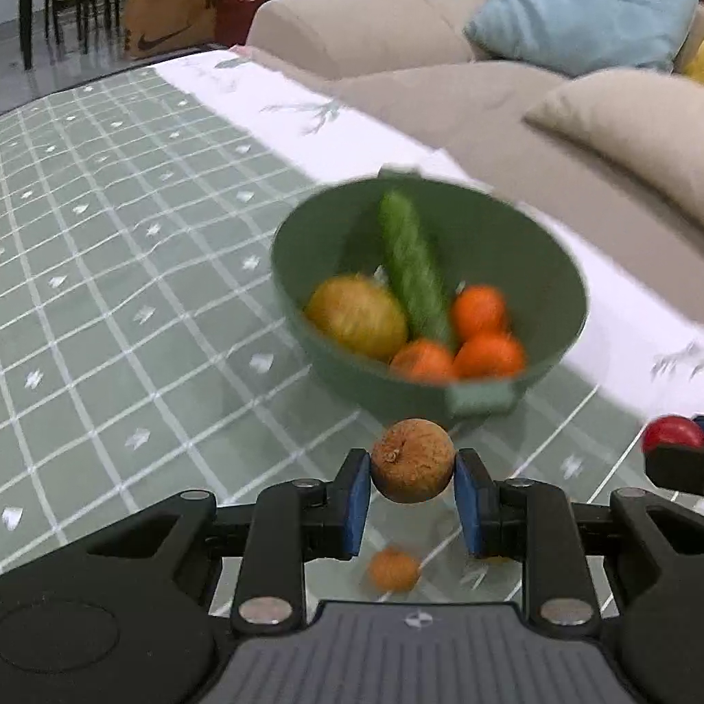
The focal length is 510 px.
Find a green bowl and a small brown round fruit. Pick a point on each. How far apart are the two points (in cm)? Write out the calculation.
Green bowl: at (347, 239), depth ~ 36.9 cm
Small brown round fruit: at (414, 462), depth ~ 14.3 cm
Offset across the image ~ 12.0 cm
Depth offset = 36.9 - 14.3 = 22.6 cm
Distance = sqrt(offset across the image**2 + depth offset**2) = sqrt(12.0**2 + 22.6**2) = 25.6 cm
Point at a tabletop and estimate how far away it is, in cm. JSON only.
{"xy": [73, 294], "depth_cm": 34.2}
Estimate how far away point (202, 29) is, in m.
1.939
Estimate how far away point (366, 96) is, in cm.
68.9
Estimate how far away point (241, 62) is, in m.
0.745
